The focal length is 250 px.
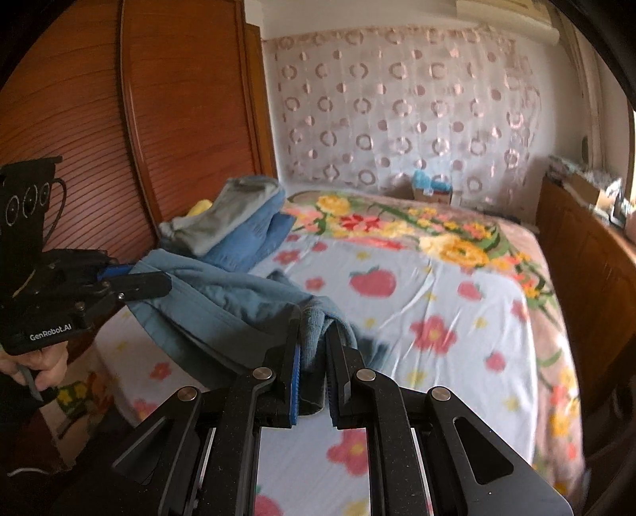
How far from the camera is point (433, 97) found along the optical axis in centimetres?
137.2

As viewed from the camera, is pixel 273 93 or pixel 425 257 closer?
pixel 425 257

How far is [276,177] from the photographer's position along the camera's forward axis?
7.673 feet

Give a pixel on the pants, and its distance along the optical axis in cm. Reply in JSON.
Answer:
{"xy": [222, 302], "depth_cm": 17.1}

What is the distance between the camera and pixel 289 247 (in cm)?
50.9

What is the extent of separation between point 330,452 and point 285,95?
7.812 feet

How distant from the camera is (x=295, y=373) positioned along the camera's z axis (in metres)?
0.081

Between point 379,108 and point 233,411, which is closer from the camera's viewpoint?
point 233,411

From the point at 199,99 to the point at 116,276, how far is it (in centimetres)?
108.2

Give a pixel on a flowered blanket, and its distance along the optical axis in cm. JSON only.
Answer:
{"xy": [457, 242], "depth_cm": 96.4}

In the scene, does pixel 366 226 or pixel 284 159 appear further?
pixel 284 159

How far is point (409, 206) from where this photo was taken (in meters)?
1.271

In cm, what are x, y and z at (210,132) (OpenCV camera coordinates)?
(-46.6, -60.9, 95.3)

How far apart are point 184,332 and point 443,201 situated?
1.865 meters

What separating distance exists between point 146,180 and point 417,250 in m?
1.106

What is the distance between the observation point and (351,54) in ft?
4.631

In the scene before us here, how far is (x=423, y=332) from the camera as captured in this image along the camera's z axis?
29.4cm

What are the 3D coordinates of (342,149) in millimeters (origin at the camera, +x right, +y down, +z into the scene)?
(266, -989, 1957)

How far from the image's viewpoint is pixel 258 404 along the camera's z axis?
0.069 meters
